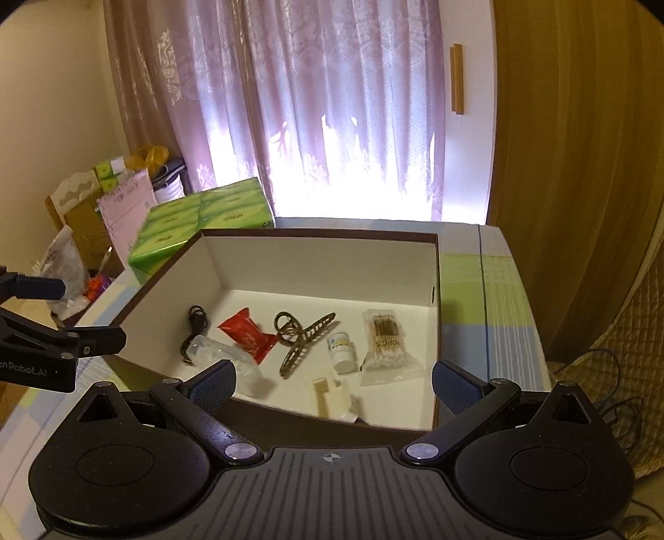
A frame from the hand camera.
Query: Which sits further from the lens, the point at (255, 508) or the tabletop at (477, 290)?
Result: tabletop at (477, 290)
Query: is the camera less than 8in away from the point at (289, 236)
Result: No.
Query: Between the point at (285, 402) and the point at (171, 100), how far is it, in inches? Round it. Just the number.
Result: 69
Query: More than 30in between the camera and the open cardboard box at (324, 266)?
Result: No.
